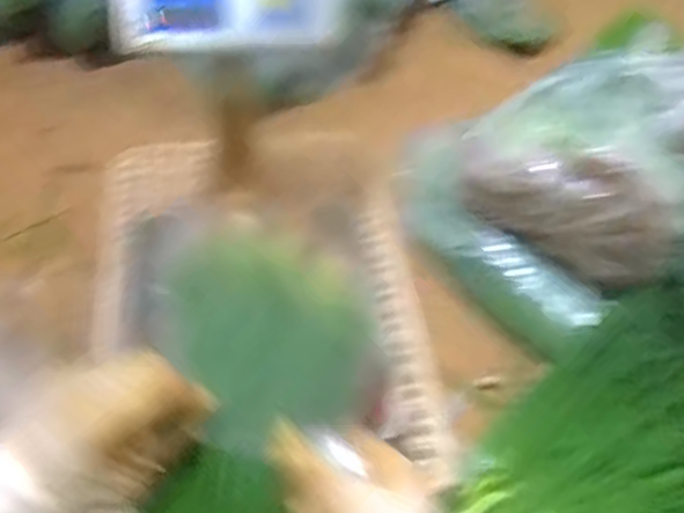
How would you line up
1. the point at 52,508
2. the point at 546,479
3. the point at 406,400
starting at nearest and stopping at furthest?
the point at 52,508 → the point at 406,400 → the point at 546,479

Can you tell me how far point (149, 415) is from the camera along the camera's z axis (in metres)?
0.330

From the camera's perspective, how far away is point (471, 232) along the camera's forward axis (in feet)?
3.391

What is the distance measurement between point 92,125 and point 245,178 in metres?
0.515

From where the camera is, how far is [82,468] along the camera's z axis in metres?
0.321

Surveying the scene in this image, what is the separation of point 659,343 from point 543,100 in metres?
0.370

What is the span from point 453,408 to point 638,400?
0.808 ft

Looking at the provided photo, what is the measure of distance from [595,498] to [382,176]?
559mm

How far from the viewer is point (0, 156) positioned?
48.38 inches

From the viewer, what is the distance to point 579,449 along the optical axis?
2.827 ft

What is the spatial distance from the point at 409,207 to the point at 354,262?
22.7cm

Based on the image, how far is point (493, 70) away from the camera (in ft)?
5.007

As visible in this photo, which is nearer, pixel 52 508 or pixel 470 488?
pixel 52 508

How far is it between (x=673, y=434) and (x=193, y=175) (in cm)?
73.0

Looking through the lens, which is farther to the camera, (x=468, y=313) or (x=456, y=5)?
(x=456, y=5)

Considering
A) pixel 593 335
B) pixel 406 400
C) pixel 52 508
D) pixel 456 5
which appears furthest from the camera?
pixel 456 5

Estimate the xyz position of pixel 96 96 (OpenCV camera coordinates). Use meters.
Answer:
(-0.493, -0.321, 1.310)

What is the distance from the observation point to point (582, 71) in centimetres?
98.9

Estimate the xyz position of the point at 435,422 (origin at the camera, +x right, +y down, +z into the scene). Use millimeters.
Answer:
(106, 188, 776)

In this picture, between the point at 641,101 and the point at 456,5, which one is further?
the point at 456,5

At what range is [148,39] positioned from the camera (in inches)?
27.88

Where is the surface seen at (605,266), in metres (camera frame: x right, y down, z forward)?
(0.363, 0.013, 0.945)

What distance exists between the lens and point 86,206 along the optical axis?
115.6 centimetres
